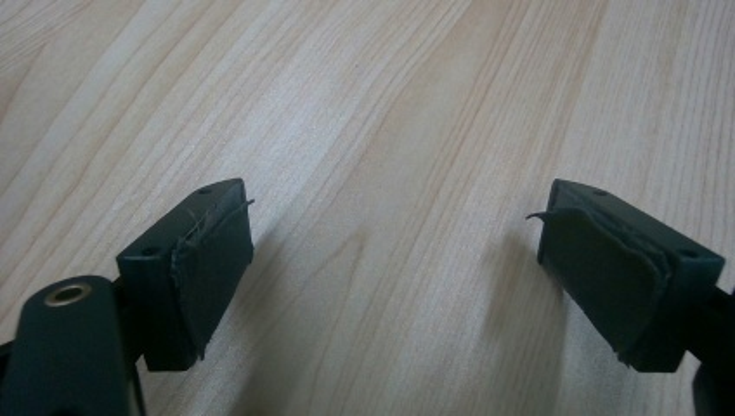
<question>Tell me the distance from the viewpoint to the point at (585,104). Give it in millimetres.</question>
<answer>Close to 125 millimetres.</answer>
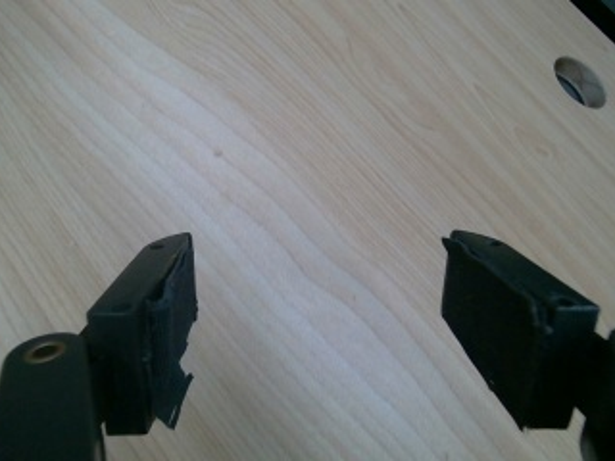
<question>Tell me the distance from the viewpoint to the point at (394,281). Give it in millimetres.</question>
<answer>Close to 202 millimetres.</answer>
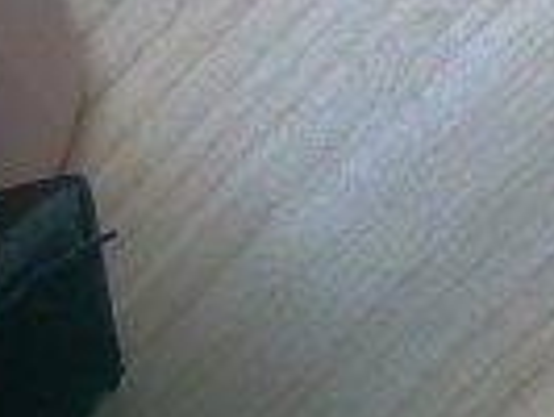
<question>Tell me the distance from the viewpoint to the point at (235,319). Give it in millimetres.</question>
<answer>Close to 101 millimetres.</answer>
